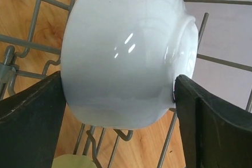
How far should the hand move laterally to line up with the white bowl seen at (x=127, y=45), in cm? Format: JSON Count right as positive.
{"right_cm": 0.5}
